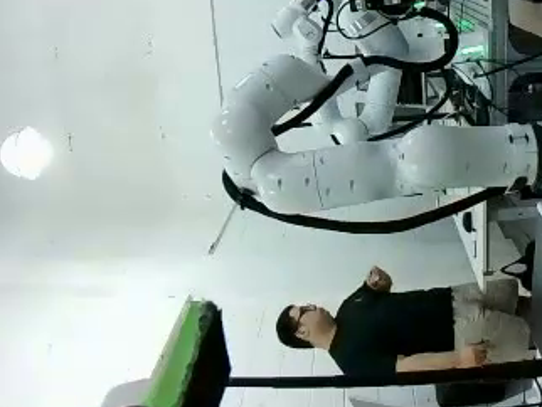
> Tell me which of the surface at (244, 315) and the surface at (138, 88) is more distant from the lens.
the surface at (138, 88)
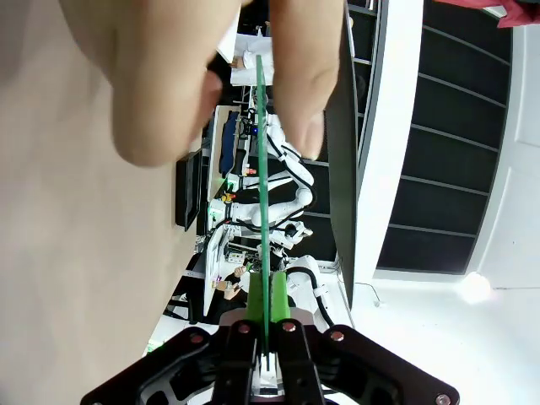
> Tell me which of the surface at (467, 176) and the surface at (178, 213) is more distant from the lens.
the surface at (467, 176)
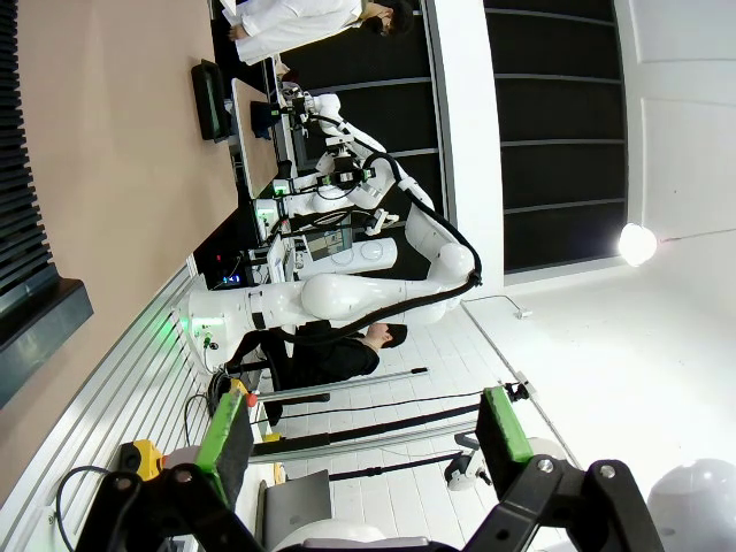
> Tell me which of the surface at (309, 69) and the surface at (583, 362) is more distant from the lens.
the surface at (309, 69)
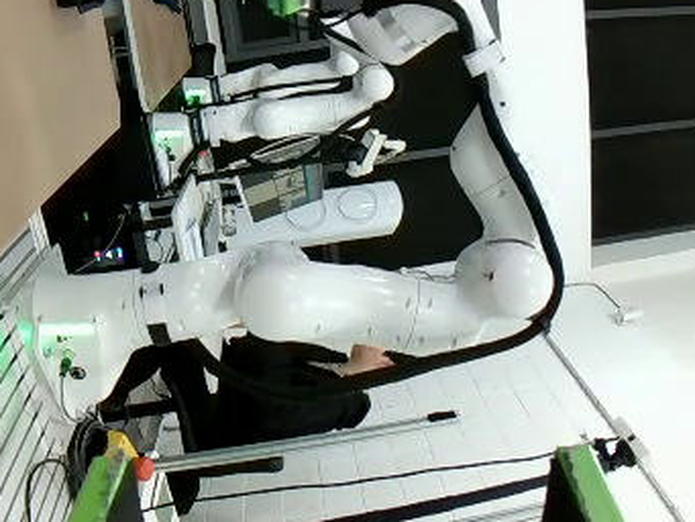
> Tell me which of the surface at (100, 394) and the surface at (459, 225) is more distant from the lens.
the surface at (459, 225)
